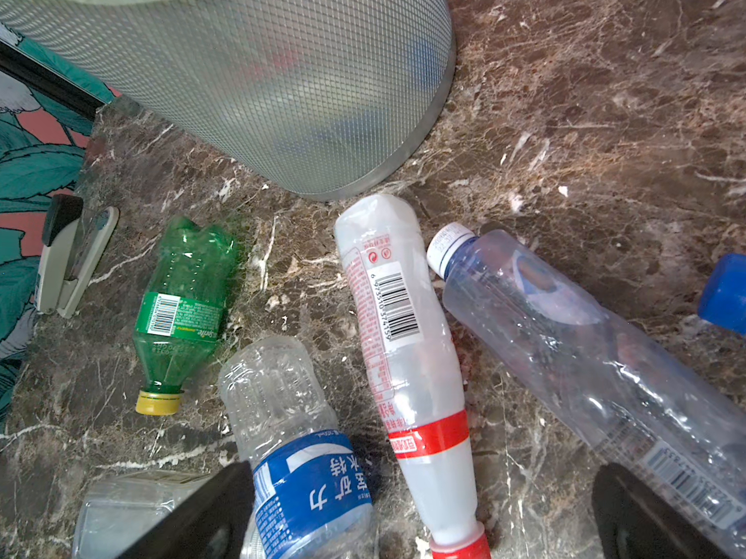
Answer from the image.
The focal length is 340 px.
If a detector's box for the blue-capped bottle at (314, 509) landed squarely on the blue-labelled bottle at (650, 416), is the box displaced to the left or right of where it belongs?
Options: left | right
right

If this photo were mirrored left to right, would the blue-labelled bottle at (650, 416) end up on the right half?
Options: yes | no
no

